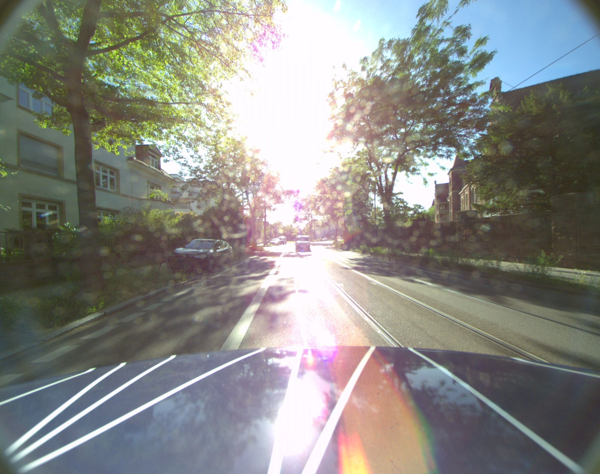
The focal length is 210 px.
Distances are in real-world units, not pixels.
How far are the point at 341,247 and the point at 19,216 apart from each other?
1096 inches

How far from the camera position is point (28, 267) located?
666 centimetres

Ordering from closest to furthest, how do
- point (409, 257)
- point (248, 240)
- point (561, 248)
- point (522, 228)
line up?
point (561, 248) < point (522, 228) < point (409, 257) < point (248, 240)

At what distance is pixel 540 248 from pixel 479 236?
300 centimetres

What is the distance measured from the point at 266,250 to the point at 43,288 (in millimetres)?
22722

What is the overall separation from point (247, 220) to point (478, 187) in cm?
2899

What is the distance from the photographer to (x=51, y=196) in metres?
11.9

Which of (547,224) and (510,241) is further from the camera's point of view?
(510,241)

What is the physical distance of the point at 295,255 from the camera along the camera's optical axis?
61.8 feet

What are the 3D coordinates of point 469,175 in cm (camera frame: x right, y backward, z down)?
(1241, -1555, -447)

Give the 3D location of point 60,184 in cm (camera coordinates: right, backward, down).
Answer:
(-1384, -1241, -303)

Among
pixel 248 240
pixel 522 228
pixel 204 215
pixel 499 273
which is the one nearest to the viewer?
pixel 499 273

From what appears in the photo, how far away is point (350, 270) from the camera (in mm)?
10552

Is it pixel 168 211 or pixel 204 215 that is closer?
pixel 168 211

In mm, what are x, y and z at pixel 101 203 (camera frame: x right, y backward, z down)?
(-13912, -15012, -2357)

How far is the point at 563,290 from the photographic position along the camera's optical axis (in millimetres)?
5621

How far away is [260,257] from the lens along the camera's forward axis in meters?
18.9

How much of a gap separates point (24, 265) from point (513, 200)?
2757cm

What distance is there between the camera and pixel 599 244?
7097 mm

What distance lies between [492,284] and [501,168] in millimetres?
10265

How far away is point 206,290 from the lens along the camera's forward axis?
734 centimetres

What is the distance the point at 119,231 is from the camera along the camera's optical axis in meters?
11.0

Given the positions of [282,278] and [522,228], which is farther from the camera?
[522,228]
